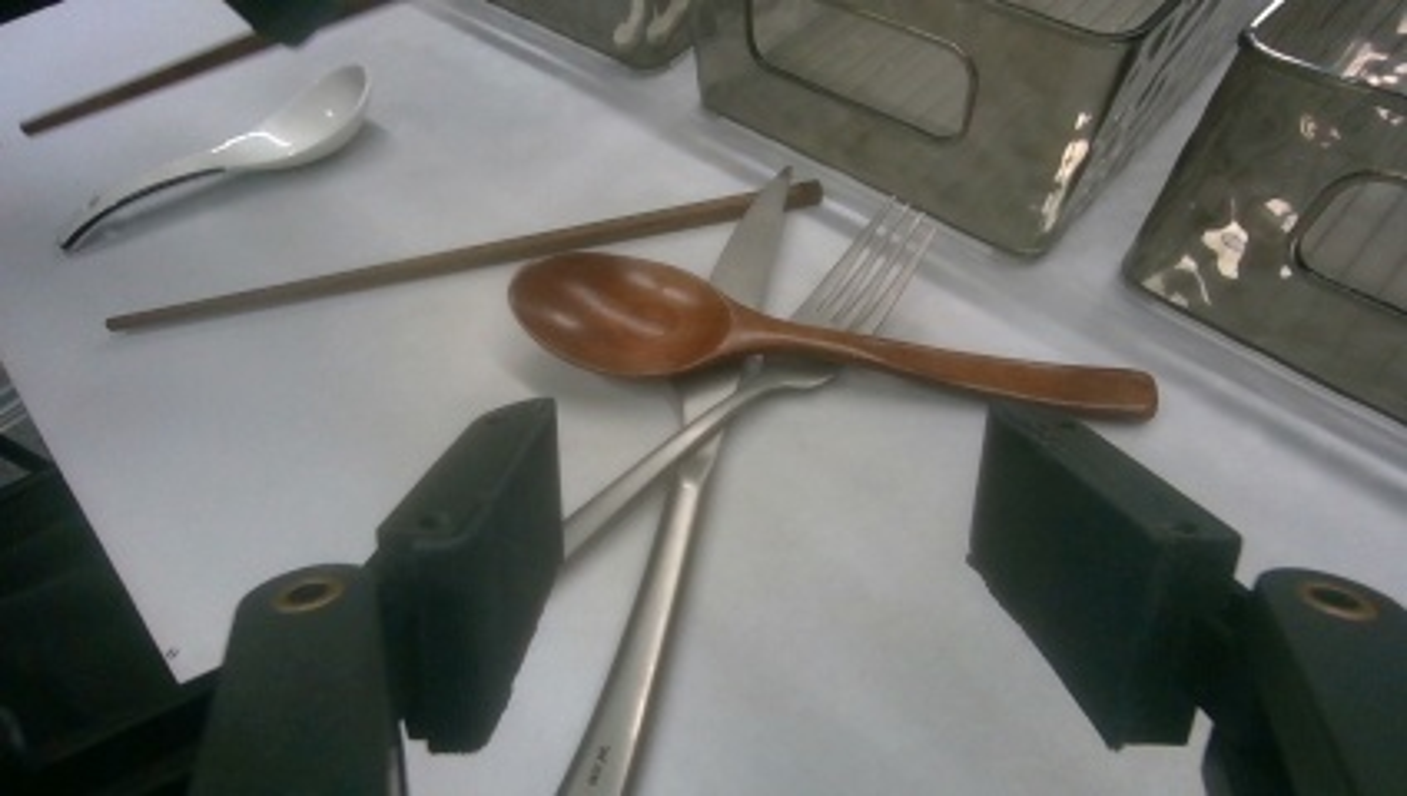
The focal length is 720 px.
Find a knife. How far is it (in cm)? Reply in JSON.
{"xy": [602, 764], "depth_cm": 15.9}
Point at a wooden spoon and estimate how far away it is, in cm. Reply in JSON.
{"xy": [628, 316], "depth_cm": 21.0}
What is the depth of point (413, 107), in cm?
31.1
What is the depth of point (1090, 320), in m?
0.219
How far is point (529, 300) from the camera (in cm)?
21.1
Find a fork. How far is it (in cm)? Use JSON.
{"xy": [851, 300], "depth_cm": 23.0}
